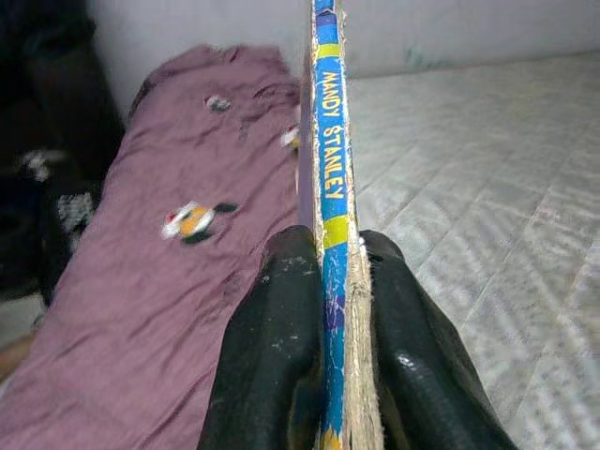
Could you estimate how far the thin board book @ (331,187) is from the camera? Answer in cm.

9.1 centimeters

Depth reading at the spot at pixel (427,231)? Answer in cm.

64.0 centimeters

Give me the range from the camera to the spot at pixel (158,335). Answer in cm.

50.0 centimeters

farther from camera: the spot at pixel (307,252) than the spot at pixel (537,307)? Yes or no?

no

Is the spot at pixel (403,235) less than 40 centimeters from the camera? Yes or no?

no

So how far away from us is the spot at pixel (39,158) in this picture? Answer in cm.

95.8 centimeters

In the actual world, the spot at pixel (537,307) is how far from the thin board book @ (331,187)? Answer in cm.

52.9 centimeters

